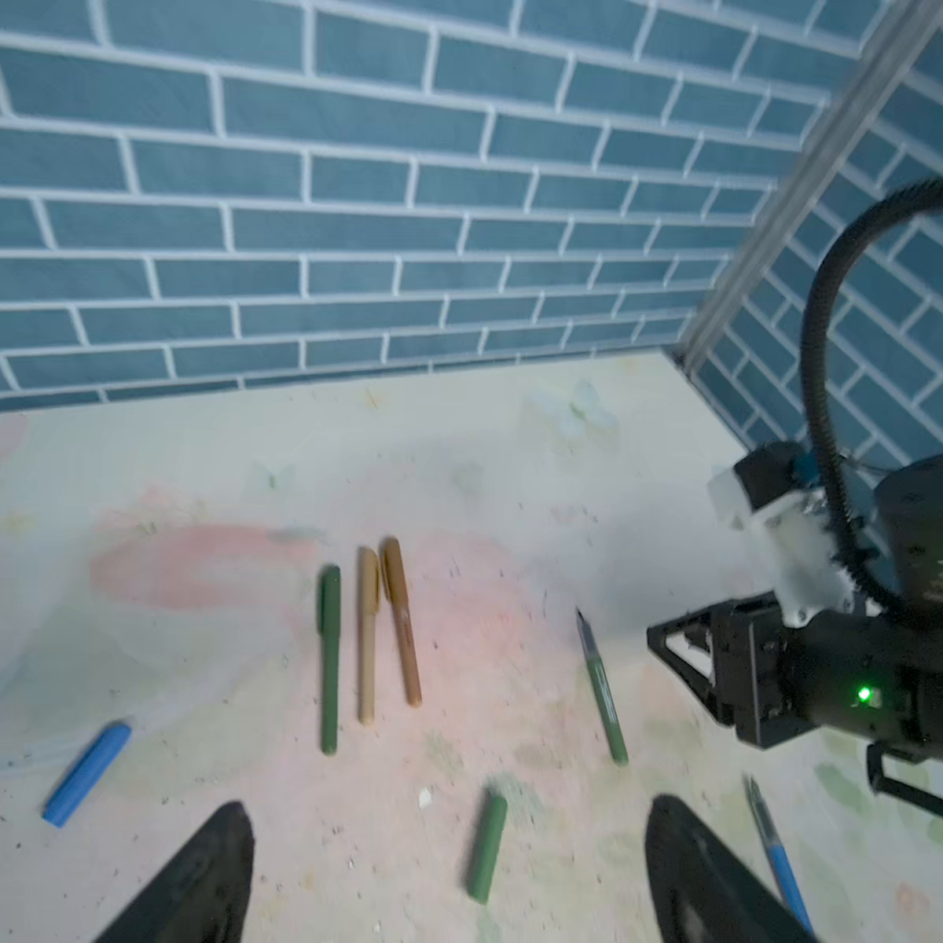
If the frame were rotated by one half-turn, where would the blue pen at (761, 820) sit relative to the green pen at (588, 643), right or left? Left.
Were the photo printed and hung upside down on a wall, which of the green pen at (588, 643) or the blue pen at (761, 820) would be seen nearer the floor? The green pen.
If the green pen at (588, 643) stays put and the blue pen at (761, 820) is nudged sideways toward it, is the blue pen at (761, 820) nudged left or right? Left.
